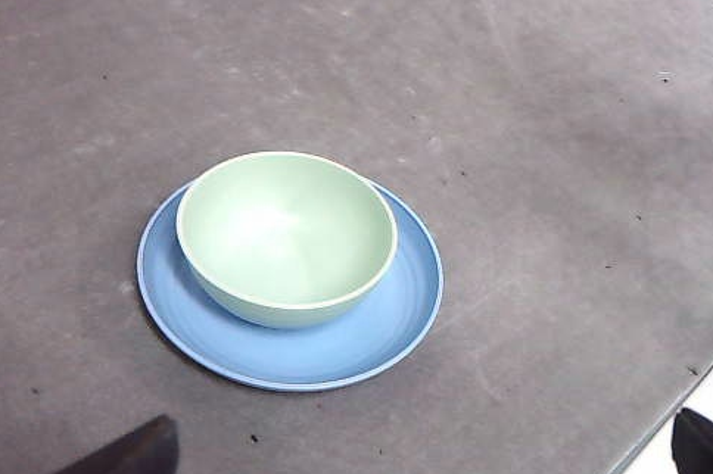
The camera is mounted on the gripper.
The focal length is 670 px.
1. Is the green bowl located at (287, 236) to your left, gripper-wise? (Y/N)
Y.
2. Q: how far are the fingertips from the blue plate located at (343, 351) (inches)? Leave out the unit.
12.6
3. How much reach is still needed along the approach axis to get level with the green bowl (inches)? Leave out the unit.
14.2
